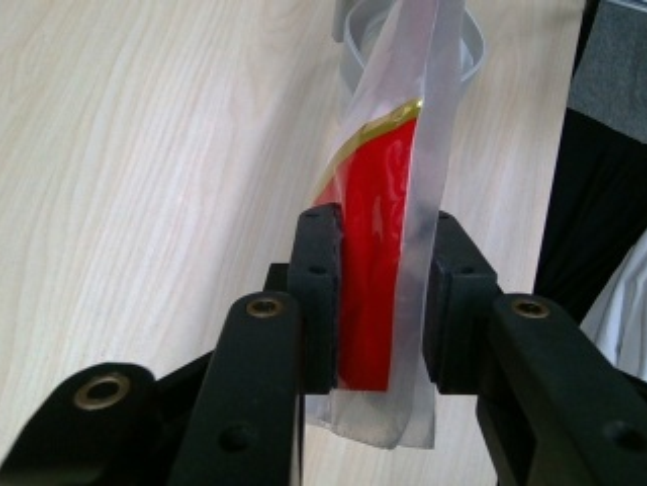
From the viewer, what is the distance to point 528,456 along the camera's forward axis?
0.067m

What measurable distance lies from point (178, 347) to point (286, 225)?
0.115 meters

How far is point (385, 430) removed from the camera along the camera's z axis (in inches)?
3.81

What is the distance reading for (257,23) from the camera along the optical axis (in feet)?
1.223

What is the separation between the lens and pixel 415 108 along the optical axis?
0.093m

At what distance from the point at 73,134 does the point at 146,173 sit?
6.7 centimetres

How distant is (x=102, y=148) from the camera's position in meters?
0.347

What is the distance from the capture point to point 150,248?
13.00 inches

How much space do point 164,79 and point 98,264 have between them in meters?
0.155

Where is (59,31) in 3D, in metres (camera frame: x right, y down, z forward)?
(-0.216, -0.174, 0.370)

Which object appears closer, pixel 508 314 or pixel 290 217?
pixel 508 314

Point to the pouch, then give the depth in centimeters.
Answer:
(403, 130), 9.4 centimeters

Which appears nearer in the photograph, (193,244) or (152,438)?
(152,438)

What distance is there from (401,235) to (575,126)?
442 mm

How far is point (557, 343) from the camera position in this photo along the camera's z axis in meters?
0.066

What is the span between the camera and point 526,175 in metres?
0.344

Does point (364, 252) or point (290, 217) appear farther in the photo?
point (290, 217)

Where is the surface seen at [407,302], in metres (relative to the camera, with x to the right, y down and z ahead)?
(0.018, 0.013, 0.092)
